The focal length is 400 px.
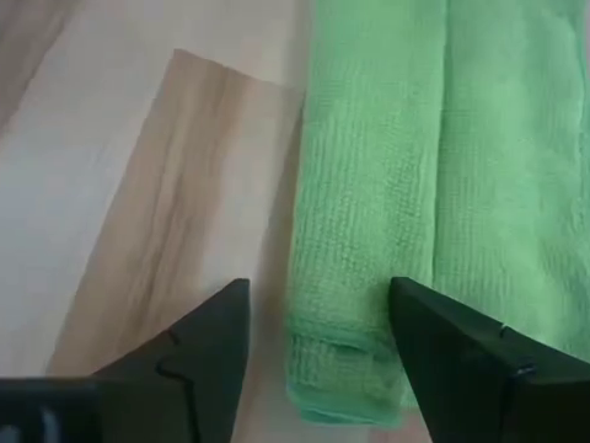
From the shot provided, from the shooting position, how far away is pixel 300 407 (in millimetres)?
104

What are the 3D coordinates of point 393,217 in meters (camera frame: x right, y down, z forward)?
(0.029, -0.001, 0.116)

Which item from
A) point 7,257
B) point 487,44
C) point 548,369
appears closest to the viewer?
point 548,369

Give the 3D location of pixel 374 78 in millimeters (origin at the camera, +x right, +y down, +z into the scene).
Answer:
(25, -46, 129)

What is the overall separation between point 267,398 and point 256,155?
70 mm

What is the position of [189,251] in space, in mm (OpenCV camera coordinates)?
(-29, 8, 110)

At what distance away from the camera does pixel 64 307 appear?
0.322ft

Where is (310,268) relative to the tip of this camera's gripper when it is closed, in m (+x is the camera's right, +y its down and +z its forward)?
(-0.003, -0.006, -0.004)

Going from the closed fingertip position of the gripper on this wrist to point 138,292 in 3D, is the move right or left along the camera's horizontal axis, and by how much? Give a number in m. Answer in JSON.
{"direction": "left", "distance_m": 0.049}

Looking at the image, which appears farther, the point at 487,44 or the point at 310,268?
the point at 487,44

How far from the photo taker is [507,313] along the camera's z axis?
118mm

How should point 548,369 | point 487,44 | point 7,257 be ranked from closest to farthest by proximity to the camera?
point 548,369, point 7,257, point 487,44

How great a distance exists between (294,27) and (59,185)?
0.09m

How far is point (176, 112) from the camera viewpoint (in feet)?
0.39

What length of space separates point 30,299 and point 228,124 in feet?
0.23

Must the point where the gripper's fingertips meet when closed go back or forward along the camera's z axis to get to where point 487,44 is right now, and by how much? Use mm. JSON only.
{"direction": "forward", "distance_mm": 39}

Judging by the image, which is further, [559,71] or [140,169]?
[559,71]

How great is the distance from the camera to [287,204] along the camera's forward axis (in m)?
0.12

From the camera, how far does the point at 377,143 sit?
0.12 metres

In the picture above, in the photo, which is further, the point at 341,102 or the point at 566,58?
the point at 566,58

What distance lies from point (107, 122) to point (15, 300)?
0.05 metres

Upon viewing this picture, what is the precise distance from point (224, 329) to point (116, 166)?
6.2cm

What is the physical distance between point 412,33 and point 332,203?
7.3 centimetres

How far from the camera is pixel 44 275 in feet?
0.32

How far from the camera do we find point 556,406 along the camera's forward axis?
52 millimetres

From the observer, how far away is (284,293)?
11.5cm

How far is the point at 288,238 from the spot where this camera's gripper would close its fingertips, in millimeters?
20
